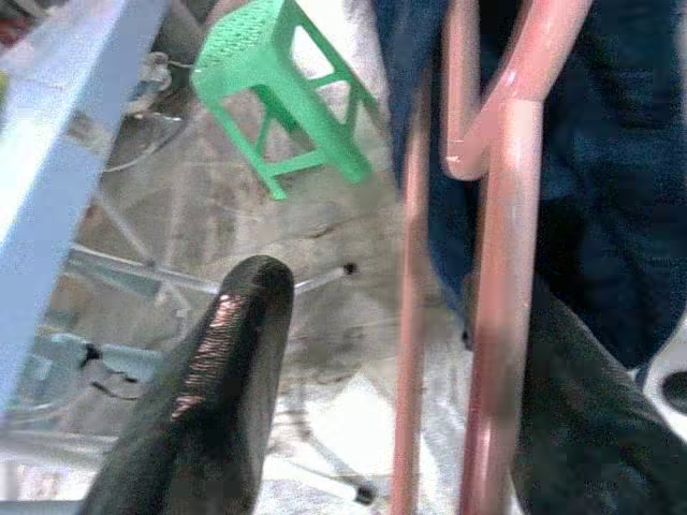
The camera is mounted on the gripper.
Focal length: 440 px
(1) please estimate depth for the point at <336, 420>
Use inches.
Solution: 35.2 inches
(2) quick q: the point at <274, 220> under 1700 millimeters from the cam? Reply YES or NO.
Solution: YES
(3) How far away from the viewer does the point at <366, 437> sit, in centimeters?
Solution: 85.0 centimeters
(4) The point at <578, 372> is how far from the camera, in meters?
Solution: 0.061 meters
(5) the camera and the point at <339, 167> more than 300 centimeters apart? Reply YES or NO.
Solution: NO
